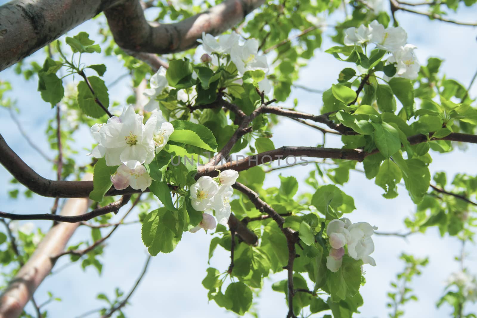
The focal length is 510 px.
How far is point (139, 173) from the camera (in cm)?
54.2
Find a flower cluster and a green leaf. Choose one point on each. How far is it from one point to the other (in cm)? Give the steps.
Flower cluster: pixel (131, 146), depth ≈ 52.7 cm
Green leaf: pixel (193, 135), depth ≈ 54.9 cm
Difference across the image ≈ 6.4 cm
Depth difference = 54.9 - 52.7 = 2.2 cm
Distance = √(difference across the image² + depth difference²) = √(6.4² + 2.2²) = 6.8 cm
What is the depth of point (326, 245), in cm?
65.8
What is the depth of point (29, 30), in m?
0.619
